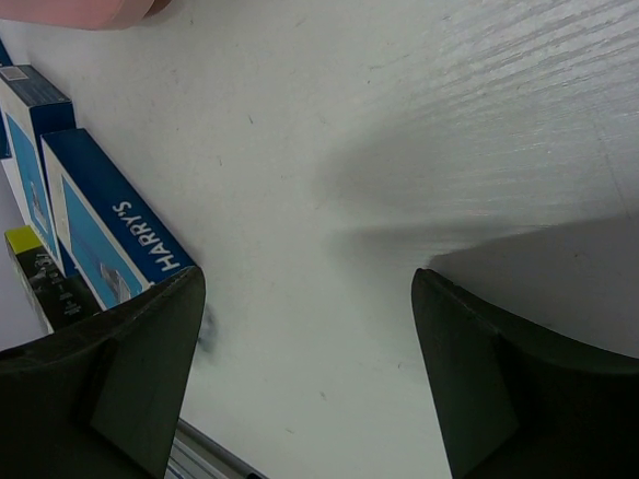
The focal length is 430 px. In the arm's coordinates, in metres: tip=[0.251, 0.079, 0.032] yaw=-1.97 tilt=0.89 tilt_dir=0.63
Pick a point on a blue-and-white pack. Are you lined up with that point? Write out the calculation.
Blue-and-white pack: pixel (119, 244)
Going straight down, the gripper lands at: (356, 240)
Gap right in the picture ≈ -0.171 m
Gap up in the picture ≈ -0.061 m
Picture right, in the arm's axes = (cos(yaw), sin(yaw)) = (cos(-1.97), sin(-1.97)) = (-0.389, -0.921)
Picture up, in the arm's axes = (-sin(yaw), cos(yaw)) = (0.921, -0.389)
Move = gap right * picture right + gap up * picture up = -0.171 * (-0.389, -0.921) + (-0.061) * (0.921, -0.389) = (0.010, 0.181) m
Goal = tip + move = (0.251, 0.079) + (0.010, 0.181) = (0.261, 0.260) m
Distance to move = sqrt(0.010^2 + 0.181^2) = 0.181 m
Lined up (within 0.02 m)? 0.181 >= 0.02, so no
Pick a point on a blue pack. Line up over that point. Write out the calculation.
Blue pack: pixel (34, 109)
Going straight down, the gripper lands at: (356, 240)
Gap right in the picture ≈ -0.322 m
Gap up in the picture ≈ 0.003 m
Picture right, in the arm's axes = (cos(yaw), sin(yaw)) = (cos(-1.97), sin(-1.97)) = (-0.389, -0.921)
Picture up, in the arm's axes = (-sin(yaw), cos(yaw)) = (0.921, -0.389)
Move = gap right * picture right + gap up * picture up = -0.322 * (-0.389, -0.921) + 0.003 * (0.921, -0.389) = (0.128, 0.295) m
Goal = tip + move = (0.251, 0.079) + (0.128, 0.295) = (0.379, 0.374) m
Distance to move = sqrt(0.128^2 + 0.295^2) = 0.322 m
Already lined up (within 0.02 m)? 0.322 >= 0.02, so no
